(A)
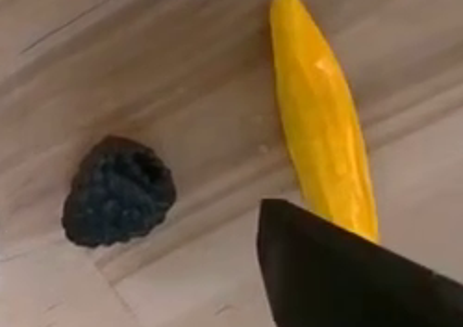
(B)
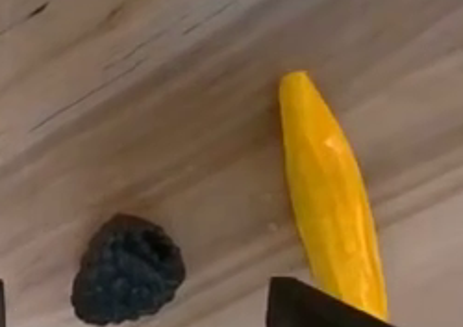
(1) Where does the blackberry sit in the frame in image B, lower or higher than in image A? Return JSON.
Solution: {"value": "lower"}
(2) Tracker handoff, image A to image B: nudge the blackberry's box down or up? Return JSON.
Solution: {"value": "down"}
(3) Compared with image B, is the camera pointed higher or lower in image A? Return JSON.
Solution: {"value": "lower"}
